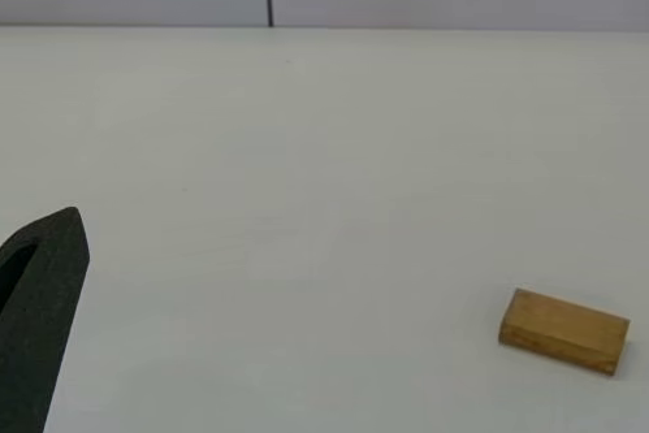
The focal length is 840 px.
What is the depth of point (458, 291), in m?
0.460
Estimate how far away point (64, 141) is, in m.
0.589
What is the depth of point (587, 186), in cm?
53.5
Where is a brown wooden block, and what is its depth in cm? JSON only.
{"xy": [556, 328], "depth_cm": 41.5}
